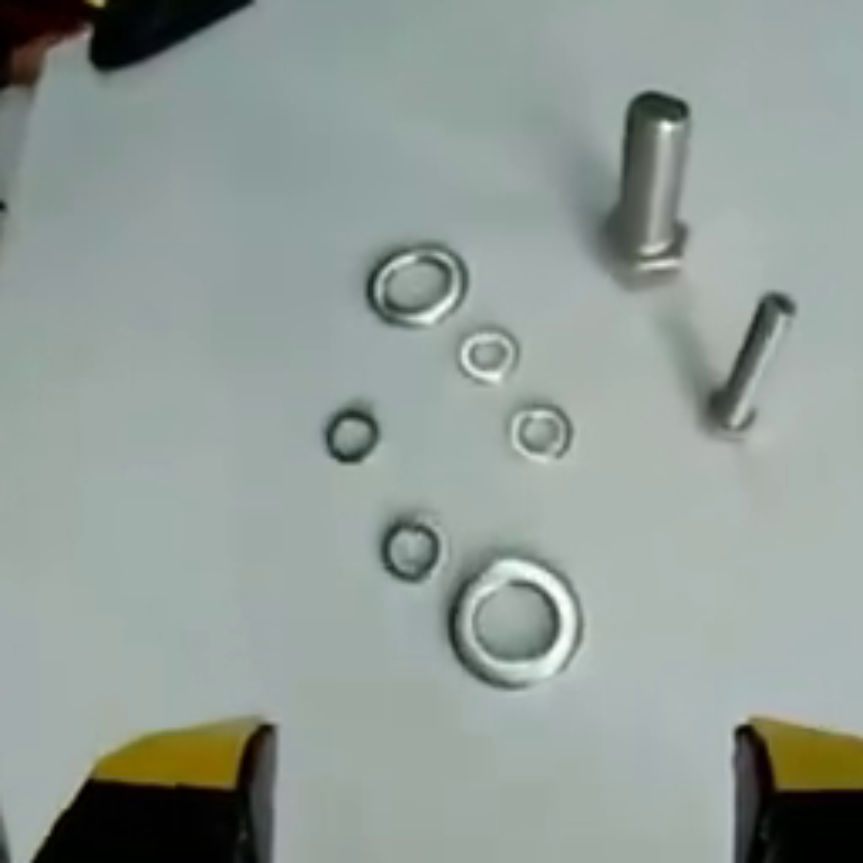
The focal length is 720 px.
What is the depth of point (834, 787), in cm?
7.6
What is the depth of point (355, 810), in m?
0.17
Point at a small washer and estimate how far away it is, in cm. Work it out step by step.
Location: (433, 254)
Opposite edges: (369, 284), (466, 284)
Span in the image = 466 − 369 = 97 px
Actual span ≈ 3.5 cm
Depth = focal length × actual span ÷ span in the image = 720 × 3.5 ÷ 97 = 26.0 cm
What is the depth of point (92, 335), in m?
0.26
